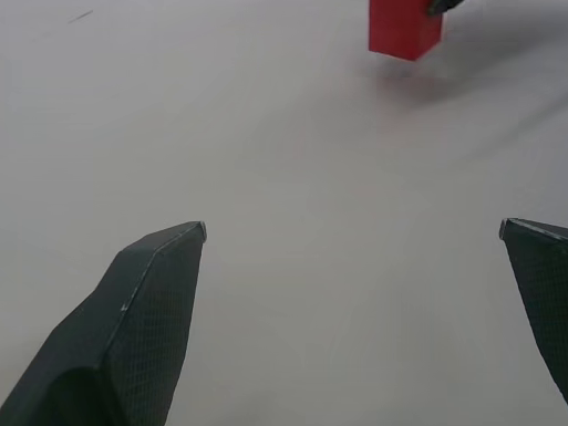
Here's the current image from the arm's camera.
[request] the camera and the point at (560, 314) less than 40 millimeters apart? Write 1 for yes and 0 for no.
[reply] 0
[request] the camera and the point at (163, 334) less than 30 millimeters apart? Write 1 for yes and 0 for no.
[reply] 0
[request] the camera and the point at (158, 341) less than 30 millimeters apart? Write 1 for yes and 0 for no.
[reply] 0
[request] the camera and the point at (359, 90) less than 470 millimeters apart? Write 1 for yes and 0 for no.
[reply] 1
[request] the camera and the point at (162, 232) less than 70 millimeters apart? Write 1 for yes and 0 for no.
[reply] 0
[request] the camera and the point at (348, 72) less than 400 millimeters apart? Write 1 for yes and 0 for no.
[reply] 1
